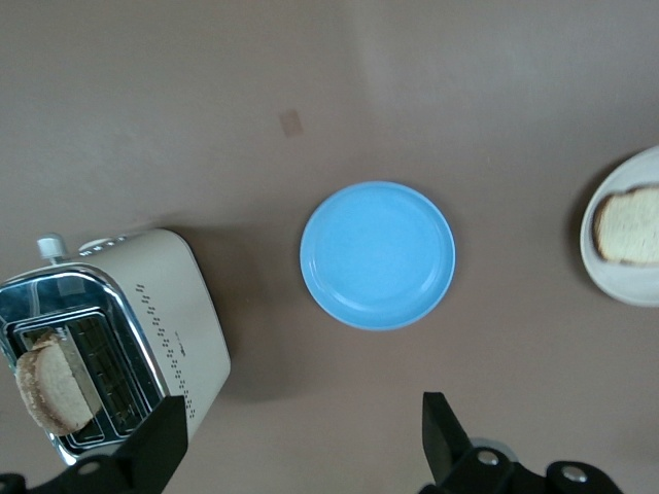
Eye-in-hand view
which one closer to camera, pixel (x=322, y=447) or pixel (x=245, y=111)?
pixel (x=245, y=111)
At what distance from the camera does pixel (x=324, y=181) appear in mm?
518mm
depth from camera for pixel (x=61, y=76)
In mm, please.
508mm
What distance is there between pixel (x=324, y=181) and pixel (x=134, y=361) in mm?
302mm
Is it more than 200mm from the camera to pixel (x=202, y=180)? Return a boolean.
true
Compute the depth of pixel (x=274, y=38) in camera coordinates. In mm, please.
476mm
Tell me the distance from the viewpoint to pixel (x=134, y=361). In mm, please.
404mm
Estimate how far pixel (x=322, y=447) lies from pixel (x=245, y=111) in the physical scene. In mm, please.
515mm
